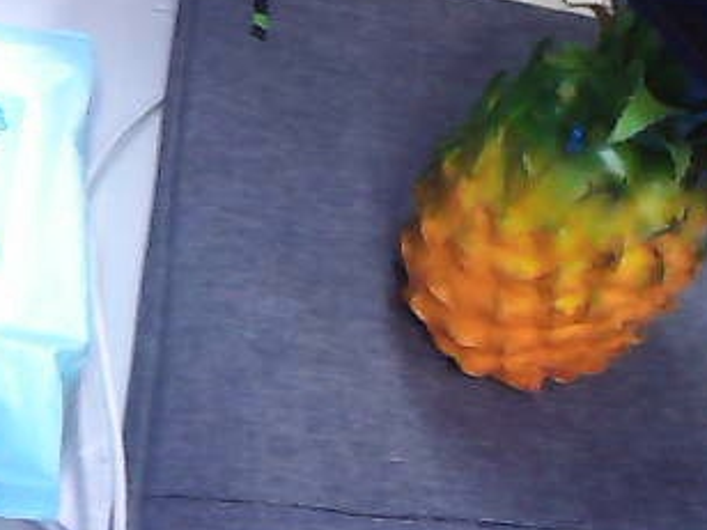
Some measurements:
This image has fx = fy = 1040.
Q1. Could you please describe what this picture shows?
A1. An orange, yellow and green pineapple, possibly artificial, lies on a dark grey surface, with a pale blue and white package at the left edge.

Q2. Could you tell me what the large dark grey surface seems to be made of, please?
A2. Woven fabric

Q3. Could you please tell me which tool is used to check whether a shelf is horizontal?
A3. A spirit level

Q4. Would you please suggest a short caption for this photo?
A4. Colourful pineapple on a grey surface

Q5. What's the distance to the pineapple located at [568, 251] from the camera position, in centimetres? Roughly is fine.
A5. The camera sees the pineapple located at [568, 251] at a depth of 34 centimeters.

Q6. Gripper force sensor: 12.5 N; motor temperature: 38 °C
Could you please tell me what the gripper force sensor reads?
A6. 12.5 N

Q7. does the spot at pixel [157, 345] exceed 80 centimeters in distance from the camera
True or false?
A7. false

